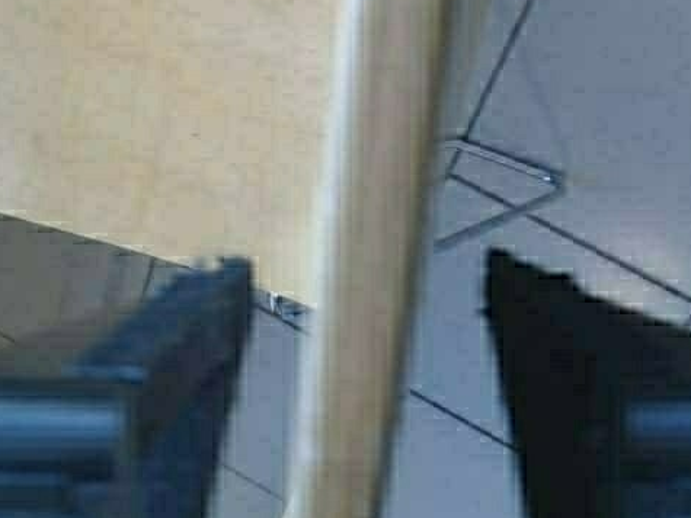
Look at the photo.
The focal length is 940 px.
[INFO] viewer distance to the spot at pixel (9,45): 56.6 centimetres
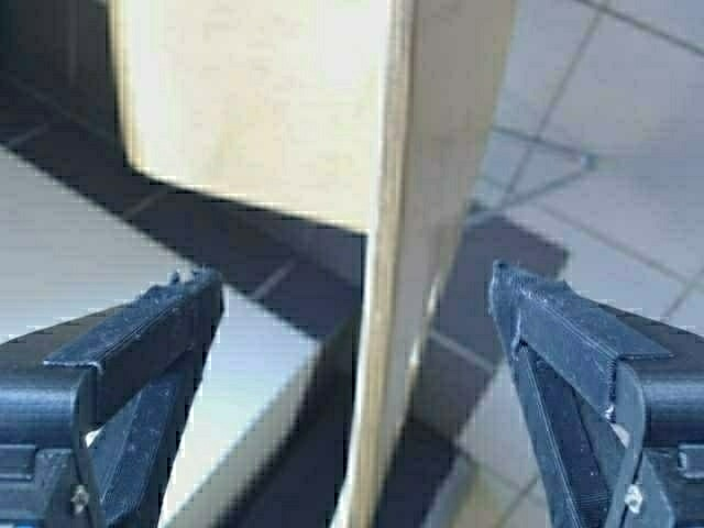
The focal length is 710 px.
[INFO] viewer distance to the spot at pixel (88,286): 105.0 centimetres
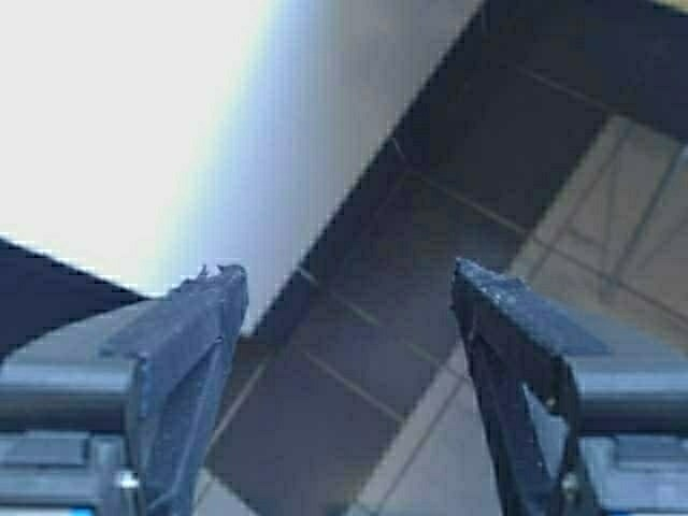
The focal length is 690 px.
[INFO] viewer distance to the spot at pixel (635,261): 121.4 centimetres
